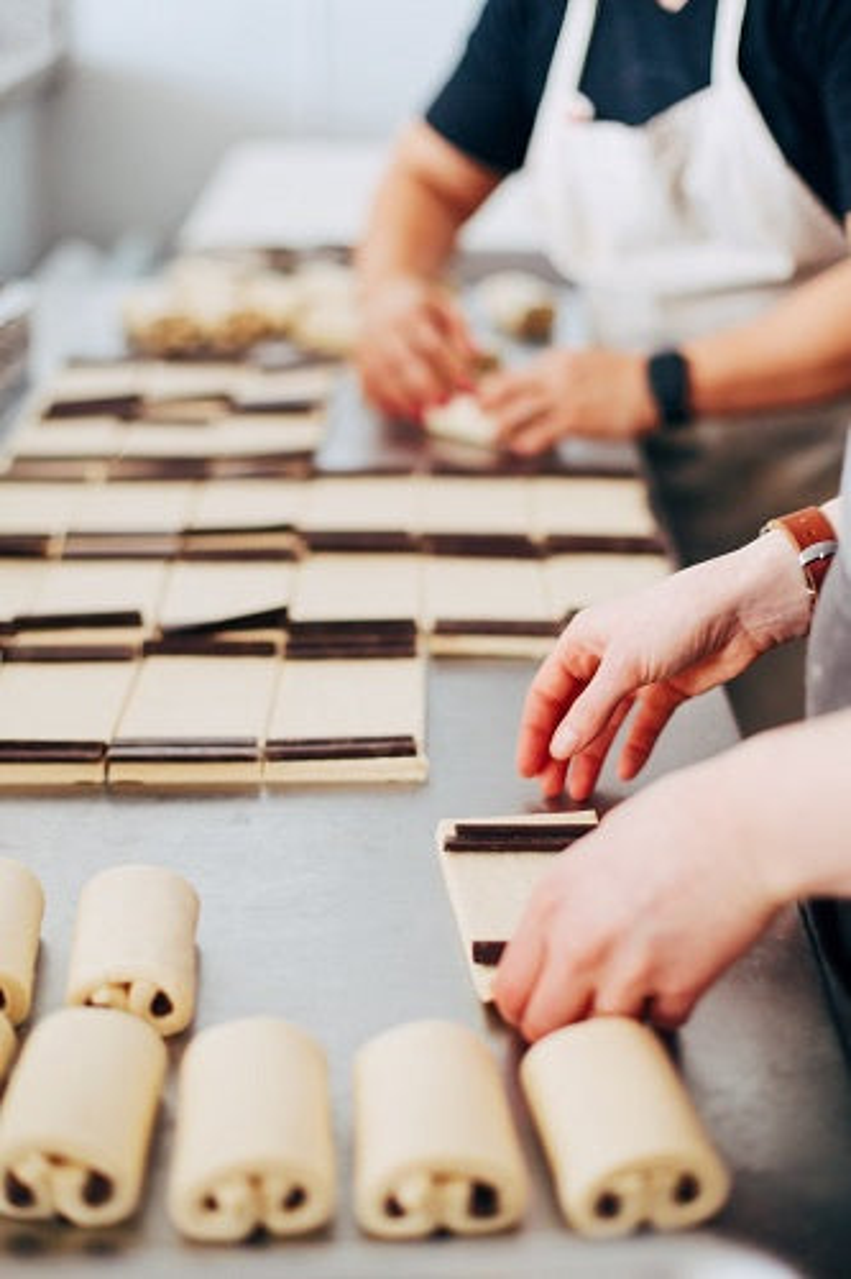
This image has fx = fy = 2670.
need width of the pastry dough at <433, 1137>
0.06 m

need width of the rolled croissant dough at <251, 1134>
0.06 m

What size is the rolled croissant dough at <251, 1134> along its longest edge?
0.09 m

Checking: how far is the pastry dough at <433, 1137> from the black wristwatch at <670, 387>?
0.91 m

